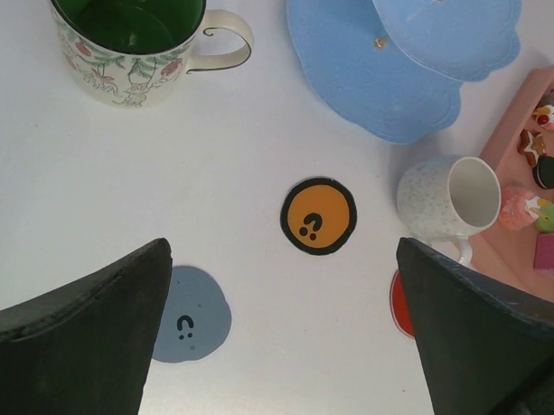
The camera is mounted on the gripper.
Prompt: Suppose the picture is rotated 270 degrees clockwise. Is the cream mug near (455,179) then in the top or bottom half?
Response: top

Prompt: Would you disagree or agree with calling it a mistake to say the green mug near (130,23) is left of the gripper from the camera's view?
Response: disagree

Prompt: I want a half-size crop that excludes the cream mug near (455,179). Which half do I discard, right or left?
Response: right

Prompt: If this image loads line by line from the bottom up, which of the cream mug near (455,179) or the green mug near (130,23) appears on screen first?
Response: the cream mug

